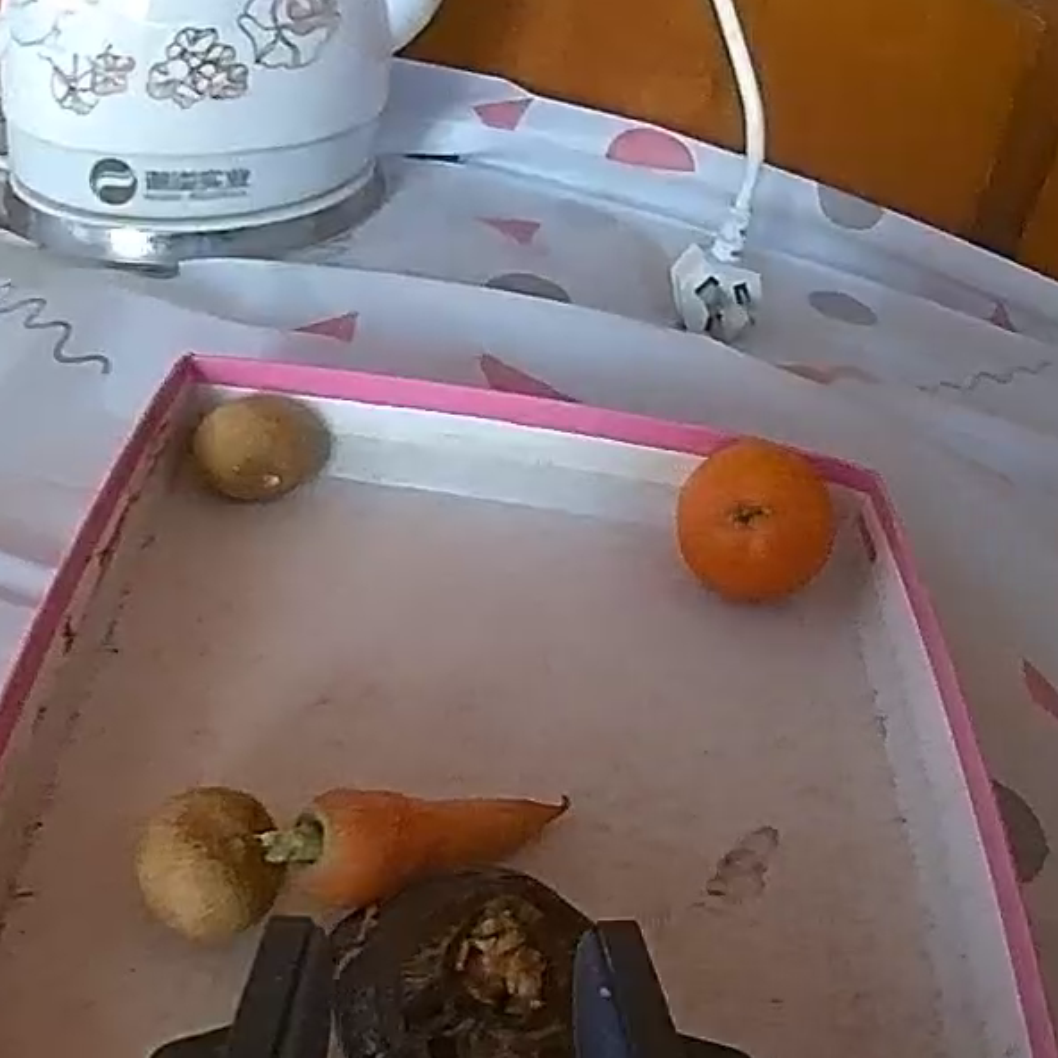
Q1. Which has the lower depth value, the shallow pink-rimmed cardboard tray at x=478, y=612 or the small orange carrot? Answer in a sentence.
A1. When the shallow pink-rimmed cardboard tray at x=478, y=612 and the small orange carrot are compared by distance to the camera, the closer is the small orange carrot.

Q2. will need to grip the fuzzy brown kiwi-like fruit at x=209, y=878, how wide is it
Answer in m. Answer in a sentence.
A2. From the image, the width of the fuzzy brown kiwi-like fruit at x=209, y=878 is estimated at 0.021 metres.

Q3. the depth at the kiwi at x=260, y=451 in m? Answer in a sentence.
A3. Looking through the camera, the kiwi at x=260, y=451 is about 0.259 metres away.

